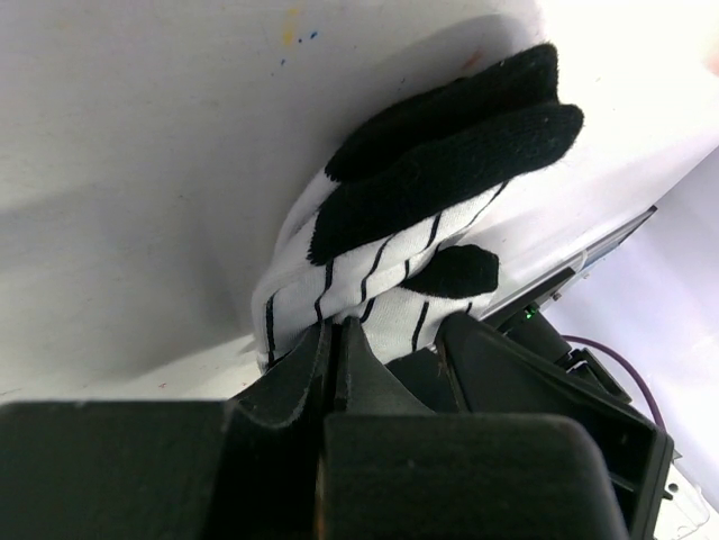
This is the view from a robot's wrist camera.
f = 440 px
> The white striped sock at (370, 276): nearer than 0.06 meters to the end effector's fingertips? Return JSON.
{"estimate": true}
